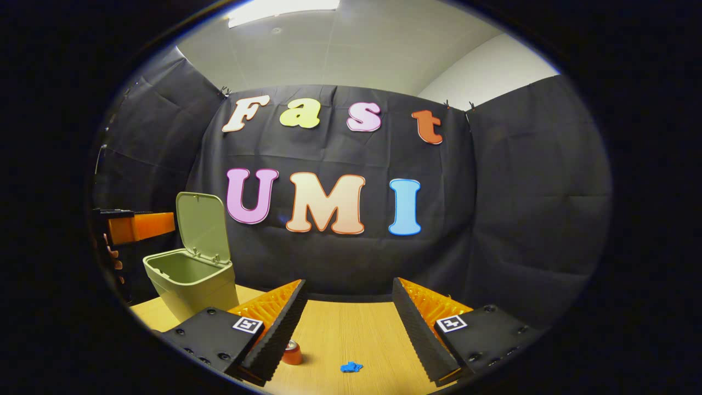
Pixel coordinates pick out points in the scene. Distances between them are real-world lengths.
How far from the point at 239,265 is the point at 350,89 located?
55.87 inches

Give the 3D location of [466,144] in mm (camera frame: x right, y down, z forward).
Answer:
(822, -551, 962)

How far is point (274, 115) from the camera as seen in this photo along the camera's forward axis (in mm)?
866

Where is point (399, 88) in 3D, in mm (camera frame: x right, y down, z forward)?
(861, -2380, 2234)

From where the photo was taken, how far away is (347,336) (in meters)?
0.452

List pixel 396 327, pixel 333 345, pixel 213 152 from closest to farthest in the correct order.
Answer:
pixel 333 345 < pixel 396 327 < pixel 213 152

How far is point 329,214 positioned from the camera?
838 mm

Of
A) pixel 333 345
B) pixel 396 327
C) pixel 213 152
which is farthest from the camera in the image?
pixel 213 152

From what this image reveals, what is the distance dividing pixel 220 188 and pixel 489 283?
1.575 metres

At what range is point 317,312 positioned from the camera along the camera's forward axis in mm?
586

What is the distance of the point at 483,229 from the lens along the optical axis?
0.822 m

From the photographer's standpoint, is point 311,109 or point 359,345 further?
point 311,109

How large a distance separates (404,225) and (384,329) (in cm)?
55.8

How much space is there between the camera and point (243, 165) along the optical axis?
0.820 metres

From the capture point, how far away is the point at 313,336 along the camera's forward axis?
0.435 meters

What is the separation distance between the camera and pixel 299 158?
2.816ft

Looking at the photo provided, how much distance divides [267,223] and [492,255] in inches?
46.88

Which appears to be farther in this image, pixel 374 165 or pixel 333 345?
pixel 374 165

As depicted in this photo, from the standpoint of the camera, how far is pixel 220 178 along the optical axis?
798 mm

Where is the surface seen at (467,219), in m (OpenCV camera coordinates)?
(0.702, 0.031, 0.895)

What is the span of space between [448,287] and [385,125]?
1144 mm

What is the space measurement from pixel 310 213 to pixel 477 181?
3.383 feet

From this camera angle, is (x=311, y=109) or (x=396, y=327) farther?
(x=311, y=109)
